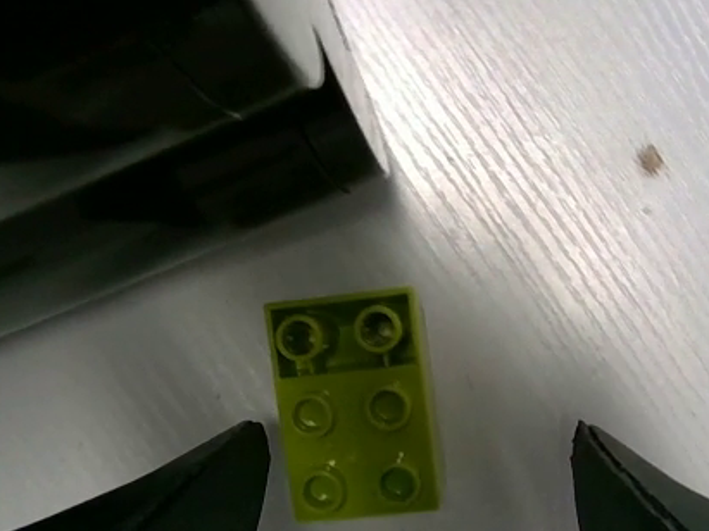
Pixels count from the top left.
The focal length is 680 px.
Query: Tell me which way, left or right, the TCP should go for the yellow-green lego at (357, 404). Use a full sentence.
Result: Aligning the TCP with the yellow-green lego at (357, 404) requires a shift to the left.
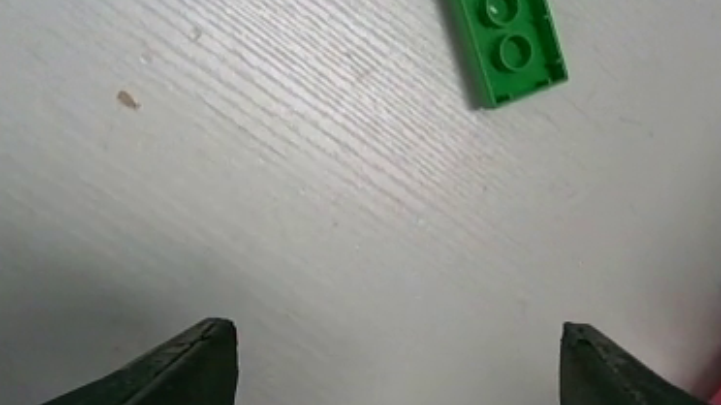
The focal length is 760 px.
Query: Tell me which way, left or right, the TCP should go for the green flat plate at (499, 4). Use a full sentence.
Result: Aligning the TCP with the green flat plate at (499, 4) requires a shift to the right.
